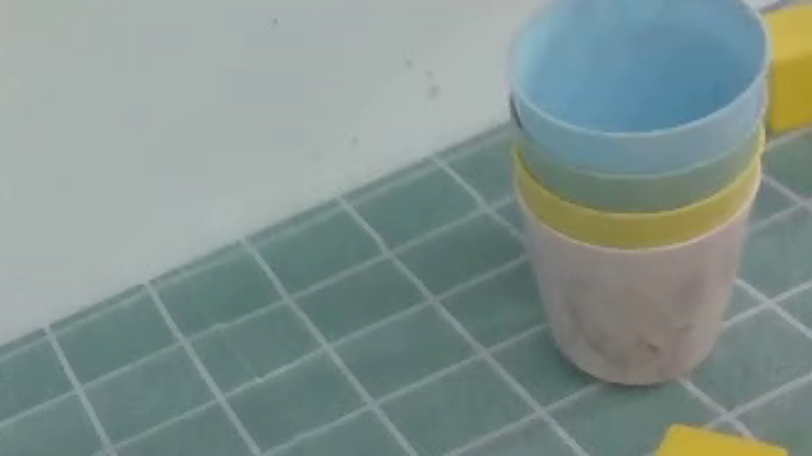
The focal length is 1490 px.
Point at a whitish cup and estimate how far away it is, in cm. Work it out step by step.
Position in the image: (636, 317)
Endpoints: (539, 295), (735, 280)
Span in the image = √((735 - 539)² + (295 - 280)²) = 197 px
Physical span ≈ 6.8 cm
Depth = focal length × physical span / span in the image = 1490 × 6.8 / 197 = 51.4 cm
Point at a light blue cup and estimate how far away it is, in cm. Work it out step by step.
Position in the image: (641, 67)
Endpoints: (513, 73), (764, 73)
Span in the image = 764 - 513 = 251 px
Physical span ≈ 7.7 cm
Depth = focal length × physical span / span in the image = 1490 × 7.7 / 251 = 45.7 cm
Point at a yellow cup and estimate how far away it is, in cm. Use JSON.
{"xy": [624, 231], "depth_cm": 48.7}
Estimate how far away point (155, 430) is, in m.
0.596
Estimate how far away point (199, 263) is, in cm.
68.1
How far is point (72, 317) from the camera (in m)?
0.671
